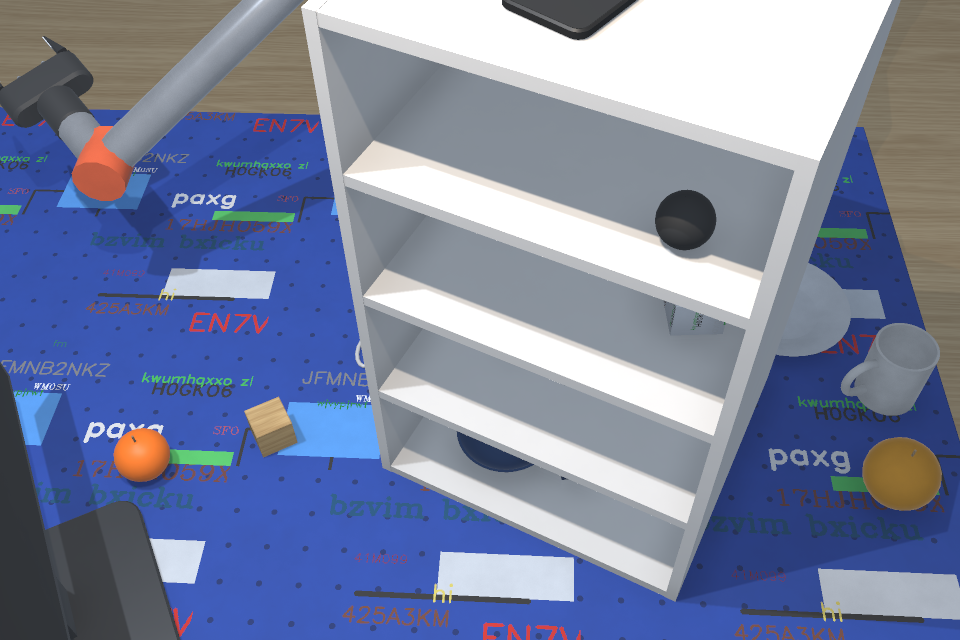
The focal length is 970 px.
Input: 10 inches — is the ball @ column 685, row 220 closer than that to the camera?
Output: No.
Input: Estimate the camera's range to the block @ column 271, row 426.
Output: Around 43.1 inches.
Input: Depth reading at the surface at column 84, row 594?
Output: Around 39.5 inches.
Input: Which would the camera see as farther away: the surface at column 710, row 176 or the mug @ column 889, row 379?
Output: The mug @ column 889, row 379.
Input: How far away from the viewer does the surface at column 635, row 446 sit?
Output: Around 36.9 inches.
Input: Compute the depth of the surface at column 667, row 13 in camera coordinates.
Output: Around 25.3 inches.
